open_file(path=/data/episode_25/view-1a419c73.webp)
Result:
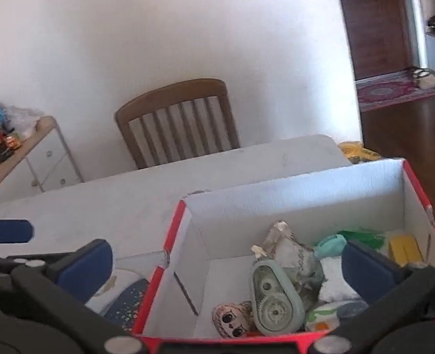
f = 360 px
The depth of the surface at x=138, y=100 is 1.30 m.
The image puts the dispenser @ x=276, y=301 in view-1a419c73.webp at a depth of 0.32 m.
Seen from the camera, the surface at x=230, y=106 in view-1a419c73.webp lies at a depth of 1.41 m.
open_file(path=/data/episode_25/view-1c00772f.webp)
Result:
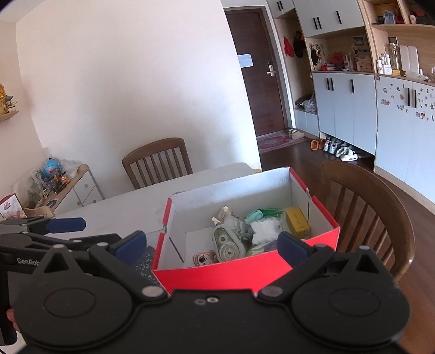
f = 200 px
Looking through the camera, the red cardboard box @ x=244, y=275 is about 0.26 m away.
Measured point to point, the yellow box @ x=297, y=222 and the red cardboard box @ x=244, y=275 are 0.17 m apart.
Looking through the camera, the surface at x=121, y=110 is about 1.21 m away.
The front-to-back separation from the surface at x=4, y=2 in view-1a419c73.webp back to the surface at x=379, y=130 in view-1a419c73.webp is 0.99 m.
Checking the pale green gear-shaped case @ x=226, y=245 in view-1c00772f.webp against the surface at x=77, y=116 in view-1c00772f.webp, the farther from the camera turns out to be the surface at x=77, y=116 in view-1c00772f.webp.
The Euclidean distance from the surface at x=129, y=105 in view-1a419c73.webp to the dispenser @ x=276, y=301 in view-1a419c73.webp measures 1.12 m.
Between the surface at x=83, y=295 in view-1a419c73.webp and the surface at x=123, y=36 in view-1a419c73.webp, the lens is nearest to the surface at x=83, y=295 in view-1a419c73.webp.
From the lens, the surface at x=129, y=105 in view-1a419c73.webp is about 1.30 m away.
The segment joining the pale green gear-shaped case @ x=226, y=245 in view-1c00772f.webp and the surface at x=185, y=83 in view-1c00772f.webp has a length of 1.19 m.
